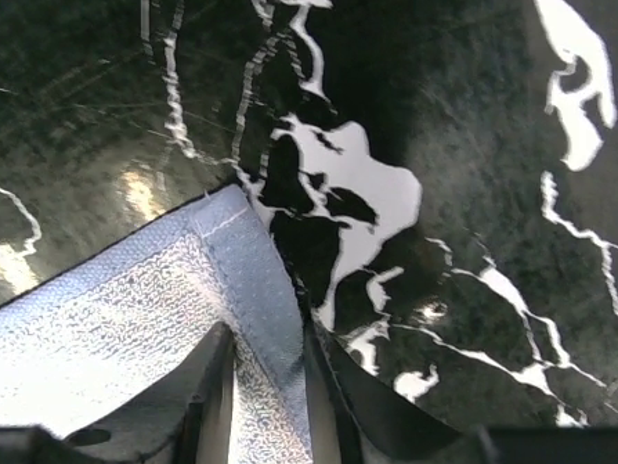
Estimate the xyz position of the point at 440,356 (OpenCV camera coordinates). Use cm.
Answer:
(3.7, 3.5, 15.2)

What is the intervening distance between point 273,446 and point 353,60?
114mm

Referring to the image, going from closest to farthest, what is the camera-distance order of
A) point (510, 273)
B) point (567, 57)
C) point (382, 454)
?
point (382, 454) < point (567, 57) < point (510, 273)

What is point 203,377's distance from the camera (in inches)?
3.94

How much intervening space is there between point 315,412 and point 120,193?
0.072m

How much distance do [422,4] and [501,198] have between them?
0.049 meters

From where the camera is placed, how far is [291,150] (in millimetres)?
131

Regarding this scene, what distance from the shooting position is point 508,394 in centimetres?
15.7

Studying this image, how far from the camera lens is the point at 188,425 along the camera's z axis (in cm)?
7.8

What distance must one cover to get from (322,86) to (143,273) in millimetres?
68

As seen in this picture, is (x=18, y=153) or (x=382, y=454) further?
(x=18, y=153)

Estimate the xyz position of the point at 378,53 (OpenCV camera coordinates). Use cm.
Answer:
(1.5, -3.9, 12.2)

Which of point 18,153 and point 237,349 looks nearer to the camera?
point 18,153

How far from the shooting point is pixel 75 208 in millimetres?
137

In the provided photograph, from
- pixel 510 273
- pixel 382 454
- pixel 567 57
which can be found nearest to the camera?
pixel 382 454

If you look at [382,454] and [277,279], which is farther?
[277,279]

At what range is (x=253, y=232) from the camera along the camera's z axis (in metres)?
0.138

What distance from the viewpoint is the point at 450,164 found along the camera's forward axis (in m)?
0.132

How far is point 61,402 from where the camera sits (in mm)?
160

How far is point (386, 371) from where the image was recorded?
15.5cm

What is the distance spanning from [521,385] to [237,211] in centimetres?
9.5

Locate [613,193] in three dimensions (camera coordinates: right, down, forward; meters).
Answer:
(0.073, -0.009, 0.134)

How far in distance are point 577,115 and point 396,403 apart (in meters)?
0.081
